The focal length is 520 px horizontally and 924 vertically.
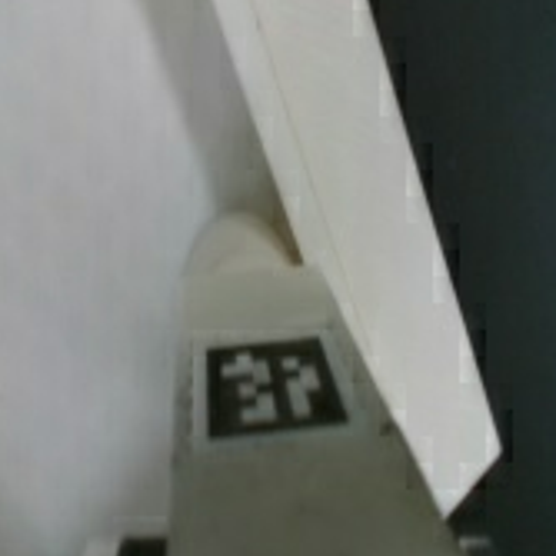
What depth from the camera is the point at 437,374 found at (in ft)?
0.417

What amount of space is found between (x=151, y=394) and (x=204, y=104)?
48mm

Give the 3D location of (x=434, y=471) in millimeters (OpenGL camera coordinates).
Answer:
(38, -27, -131)

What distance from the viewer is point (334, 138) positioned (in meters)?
0.116

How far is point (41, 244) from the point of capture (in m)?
0.136

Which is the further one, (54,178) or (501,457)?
(501,457)

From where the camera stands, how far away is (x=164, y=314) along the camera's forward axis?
14.3cm

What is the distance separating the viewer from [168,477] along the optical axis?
5.91 inches

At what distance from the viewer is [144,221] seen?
0.456ft

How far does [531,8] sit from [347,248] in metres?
0.069

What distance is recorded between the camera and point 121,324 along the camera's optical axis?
0.142 meters

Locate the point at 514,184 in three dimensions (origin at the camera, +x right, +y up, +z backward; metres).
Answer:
(0.066, 0.015, -0.153)

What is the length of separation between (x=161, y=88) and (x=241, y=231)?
30 millimetres

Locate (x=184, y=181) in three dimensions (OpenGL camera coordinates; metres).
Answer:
(-0.025, 0.014, -0.139)

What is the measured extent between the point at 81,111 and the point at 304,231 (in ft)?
0.199

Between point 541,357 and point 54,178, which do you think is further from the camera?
point 541,357

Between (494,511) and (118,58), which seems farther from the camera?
(494,511)

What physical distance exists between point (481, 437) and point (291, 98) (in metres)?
0.066

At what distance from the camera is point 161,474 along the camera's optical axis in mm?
150

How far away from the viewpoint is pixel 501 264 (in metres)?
0.156

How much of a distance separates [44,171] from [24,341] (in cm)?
2.7
